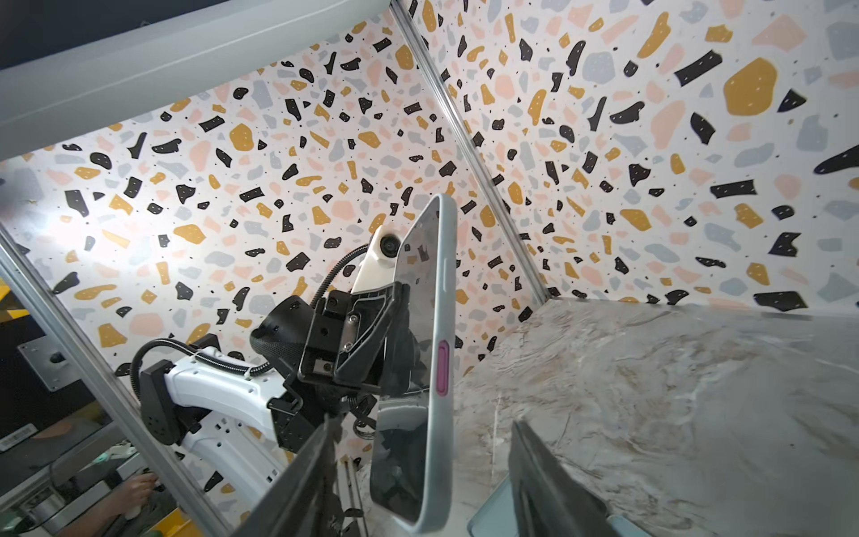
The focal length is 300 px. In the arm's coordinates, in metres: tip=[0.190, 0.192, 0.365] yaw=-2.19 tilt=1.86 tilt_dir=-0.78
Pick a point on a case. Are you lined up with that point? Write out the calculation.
Case: pixel (448, 279)
Going straight down, the gripper lands: below the image
Offset right in the image ≈ 0.029 m
Offset up in the image ≈ 0.056 m
Image right, in the arm's axes = (cos(yaw), sin(yaw)) = (cos(-2.19), sin(-2.19)) = (-0.580, -0.814)
Image up, in the arm's axes = (-sin(yaw), cos(yaw)) = (0.814, -0.580)
Move = offset right · image right + offset up · image up = 0.029 · (-0.580, -0.814) + 0.056 · (0.814, -0.580) = (0.029, -0.056) m
New position = tip + move = (0.190, 0.192) + (0.029, -0.056) = (0.219, 0.136) m
Length of the move = √(0.029² + (-0.056)²) = 0.063 m
Lined up (within 0.02 m)? 0.063 ≥ 0.02, so no
